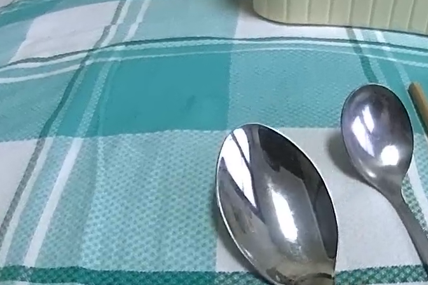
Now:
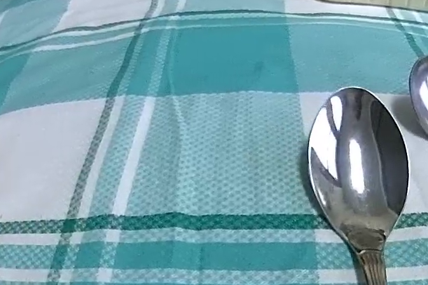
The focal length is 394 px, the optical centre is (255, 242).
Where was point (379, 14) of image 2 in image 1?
[338, 35]
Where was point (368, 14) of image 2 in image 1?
[325, 37]
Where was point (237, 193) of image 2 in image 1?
[140, 248]
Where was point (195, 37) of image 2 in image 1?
[135, 70]
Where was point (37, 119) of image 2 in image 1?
out of view
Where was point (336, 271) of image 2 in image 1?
out of view
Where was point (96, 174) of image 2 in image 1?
[17, 221]
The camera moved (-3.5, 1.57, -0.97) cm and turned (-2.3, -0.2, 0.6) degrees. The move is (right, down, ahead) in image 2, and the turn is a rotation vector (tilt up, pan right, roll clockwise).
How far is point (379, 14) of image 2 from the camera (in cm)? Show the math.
In image 1: (338, 35)
Lens distortion: too large to triangulate
Estimated depth ≈ 23.9 cm
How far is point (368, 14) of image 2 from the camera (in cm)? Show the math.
In image 1: (325, 37)
Lens distortion: too large to triangulate
Estimated depth ≈ 23.7 cm
